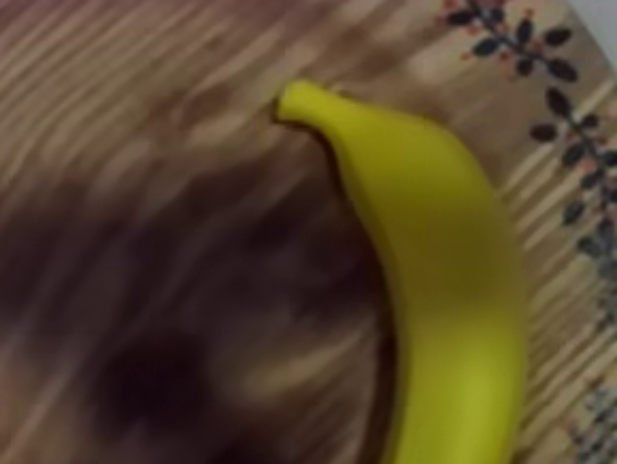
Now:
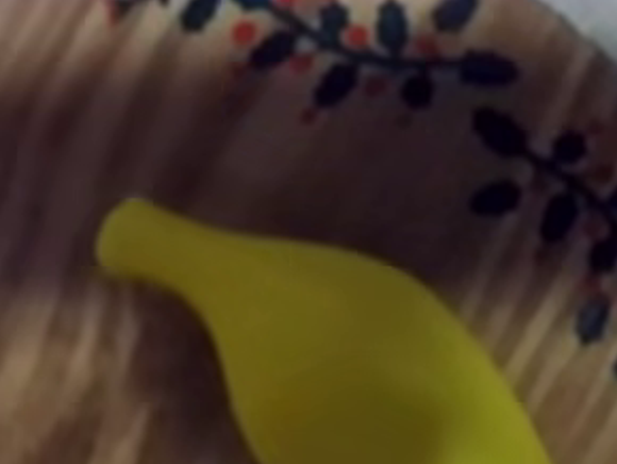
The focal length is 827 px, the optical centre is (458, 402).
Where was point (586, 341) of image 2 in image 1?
[566, 222]
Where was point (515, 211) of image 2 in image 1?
[551, 143]
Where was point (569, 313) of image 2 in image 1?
[561, 205]
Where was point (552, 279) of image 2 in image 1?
[558, 184]
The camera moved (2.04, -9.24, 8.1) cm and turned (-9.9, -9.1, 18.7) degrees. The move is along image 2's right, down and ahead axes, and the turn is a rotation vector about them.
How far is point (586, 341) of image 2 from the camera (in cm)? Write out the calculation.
Same point in image 1: (566, 222)
Lens distortion: small
Without the rotation = (566, 222) rotated by (9.9, 9.1, -18.7) degrees = (617, 9)
Parallax in y = 9 - 341 = -332 px
Pixels from centre = 9 - 402 = -393 px
Depth = (focal length * move down - pixels from centre * move ahead) / parallax = (827 * (-9.24) - (-393) * 8.1) / (-332) = (-7641.48 - (-3183.3)) / (-332) = -4458.18 / (-332) = 13.4 cm
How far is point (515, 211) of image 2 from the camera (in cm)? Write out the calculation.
Same point in image 1: (551, 143)
Lens distortion: too large to triangulate
Estimated depth ~ 12.5 cm
